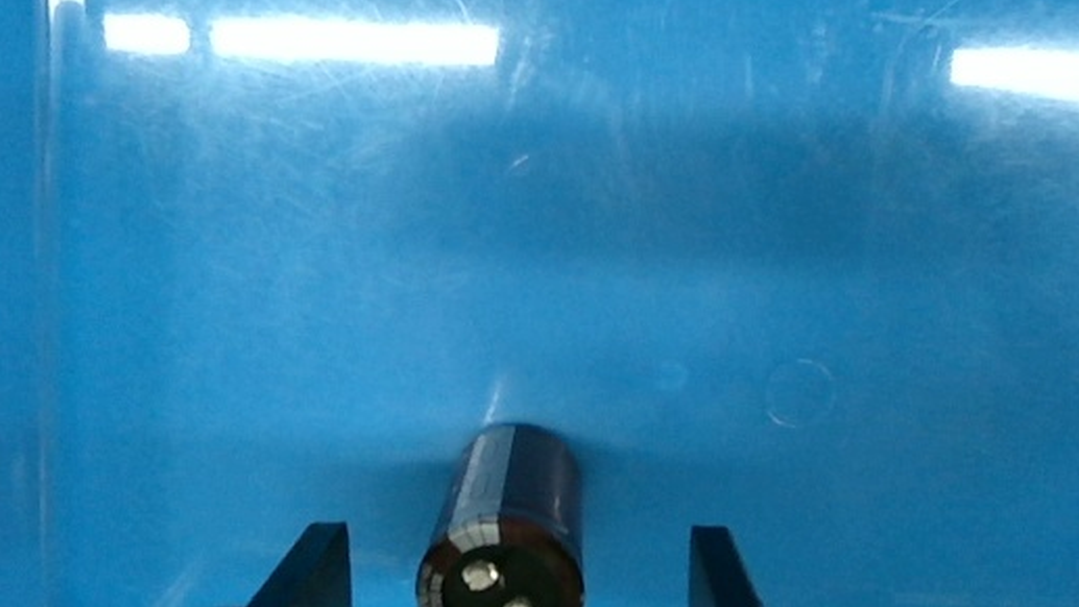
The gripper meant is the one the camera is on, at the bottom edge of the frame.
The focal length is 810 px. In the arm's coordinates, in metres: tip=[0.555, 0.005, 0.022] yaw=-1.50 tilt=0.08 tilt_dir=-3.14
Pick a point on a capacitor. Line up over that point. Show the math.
Capacitor: at (506, 543)
Going straight down, the gripper lands at: (517, 590)
Error right in the image ≈ 0.001 m
Error up in the image ≈ 0.022 m
Image right, in the arm's axes = (cos(yaw), sin(yaw)) = (cos(-1.50), sin(-1.50)) = (0.071, -0.997)
Image up, in the arm's axes = (-sin(yaw), cos(yaw)) = (0.997, 0.071)
Move = error right × image right + error up × image up = 0.001 × (0.071, -0.997) + 0.022 × (0.997, 0.071) = (0.022, 0.001) m
New position = tip + move = (0.555, 0.005) + (0.022, 0.001) = (0.577, 0.006) m
Length of the move = √(0.022² + 0.001²) = 0.022 m
Lined up to begin with (within 0.02 m)? 0.022 ≥ 0.02, so no
